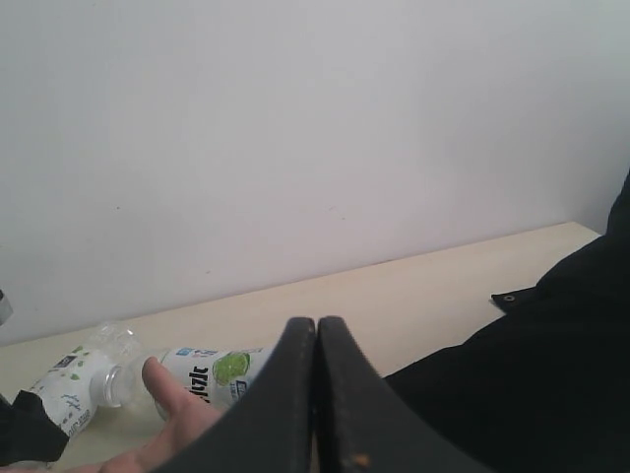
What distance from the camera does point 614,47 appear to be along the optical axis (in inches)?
24.59

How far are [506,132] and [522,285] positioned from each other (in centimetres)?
20.8

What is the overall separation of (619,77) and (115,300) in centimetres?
75.1

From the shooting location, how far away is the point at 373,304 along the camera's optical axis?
611 millimetres

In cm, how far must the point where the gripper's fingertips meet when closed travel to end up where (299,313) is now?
51.1

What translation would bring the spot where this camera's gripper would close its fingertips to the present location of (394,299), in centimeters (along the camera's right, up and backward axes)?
(10.0, -6.9, -49.1)

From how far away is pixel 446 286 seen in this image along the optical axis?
2.031 ft

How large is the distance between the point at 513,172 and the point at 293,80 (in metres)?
0.336

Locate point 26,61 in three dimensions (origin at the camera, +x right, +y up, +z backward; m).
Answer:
(-0.324, 0.175, -0.551)

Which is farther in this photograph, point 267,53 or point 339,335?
point 267,53

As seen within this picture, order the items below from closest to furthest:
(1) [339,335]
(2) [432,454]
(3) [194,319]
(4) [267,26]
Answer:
1. (2) [432,454]
2. (1) [339,335]
3. (4) [267,26]
4. (3) [194,319]

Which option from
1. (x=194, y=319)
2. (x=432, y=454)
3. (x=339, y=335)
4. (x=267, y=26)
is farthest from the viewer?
(x=194, y=319)

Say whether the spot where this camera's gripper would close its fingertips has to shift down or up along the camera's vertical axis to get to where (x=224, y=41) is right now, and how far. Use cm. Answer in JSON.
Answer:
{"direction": "up", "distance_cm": 23.7}

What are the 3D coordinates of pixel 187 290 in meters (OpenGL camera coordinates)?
(-0.183, -0.106, -0.706)

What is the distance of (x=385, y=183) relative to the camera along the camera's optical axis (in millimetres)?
670

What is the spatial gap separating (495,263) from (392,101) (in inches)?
10.07

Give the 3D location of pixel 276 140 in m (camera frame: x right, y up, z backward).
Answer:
(-0.048, 0.099, -0.624)

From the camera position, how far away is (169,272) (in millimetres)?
689

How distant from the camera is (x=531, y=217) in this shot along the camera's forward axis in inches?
28.52

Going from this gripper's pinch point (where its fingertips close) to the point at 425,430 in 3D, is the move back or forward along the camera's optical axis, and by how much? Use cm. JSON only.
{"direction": "back", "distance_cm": 4.8}

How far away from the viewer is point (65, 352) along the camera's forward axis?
65.1 cm

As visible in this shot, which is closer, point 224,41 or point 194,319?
point 224,41

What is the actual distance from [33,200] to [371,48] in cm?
46.5

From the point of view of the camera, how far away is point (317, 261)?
2.329 feet

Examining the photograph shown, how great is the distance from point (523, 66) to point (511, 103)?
1.87 inches

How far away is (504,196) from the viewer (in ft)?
2.303
